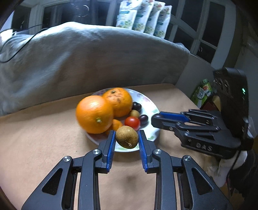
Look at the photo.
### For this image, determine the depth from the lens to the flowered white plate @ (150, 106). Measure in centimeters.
24.8 centimeters

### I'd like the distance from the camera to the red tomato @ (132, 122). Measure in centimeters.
19.8 centimeters

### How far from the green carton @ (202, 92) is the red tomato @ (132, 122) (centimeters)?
67.5 centimeters

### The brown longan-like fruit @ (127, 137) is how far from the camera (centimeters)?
10.8 centimeters

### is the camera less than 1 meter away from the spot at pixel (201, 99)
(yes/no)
yes

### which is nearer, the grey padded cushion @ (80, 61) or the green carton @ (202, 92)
the grey padded cushion

